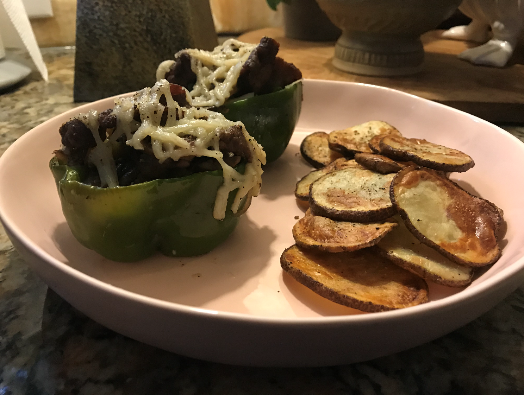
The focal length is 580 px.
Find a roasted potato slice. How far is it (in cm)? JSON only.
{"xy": [356, 279], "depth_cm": 24.5}
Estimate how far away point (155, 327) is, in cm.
19.5
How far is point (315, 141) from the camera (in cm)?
36.3
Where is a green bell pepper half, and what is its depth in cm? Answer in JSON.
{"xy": [145, 214], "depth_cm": 25.8}
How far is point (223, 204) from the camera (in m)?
0.265
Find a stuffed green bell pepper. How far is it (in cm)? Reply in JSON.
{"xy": [155, 176], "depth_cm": 25.6}
